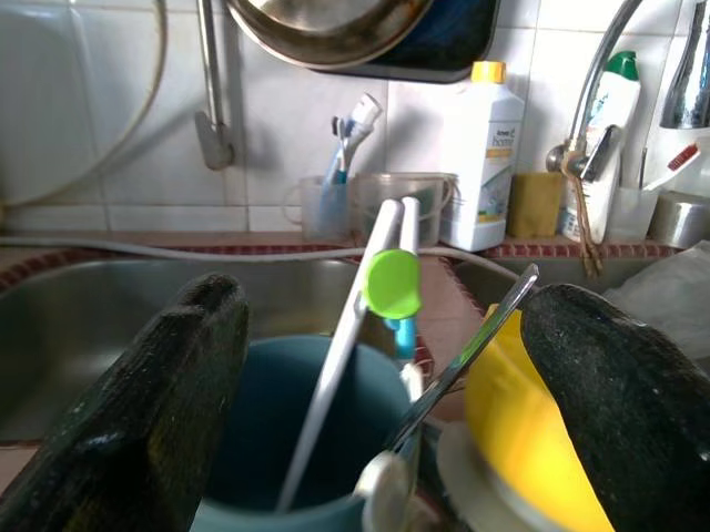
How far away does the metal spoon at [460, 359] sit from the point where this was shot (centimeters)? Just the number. 14.3
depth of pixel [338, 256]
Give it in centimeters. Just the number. 54.6
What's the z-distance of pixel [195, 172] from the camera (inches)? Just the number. 23.1
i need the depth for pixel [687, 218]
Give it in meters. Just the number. 0.607
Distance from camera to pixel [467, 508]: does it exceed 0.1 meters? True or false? true
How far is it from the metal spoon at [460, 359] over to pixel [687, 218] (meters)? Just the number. 0.634
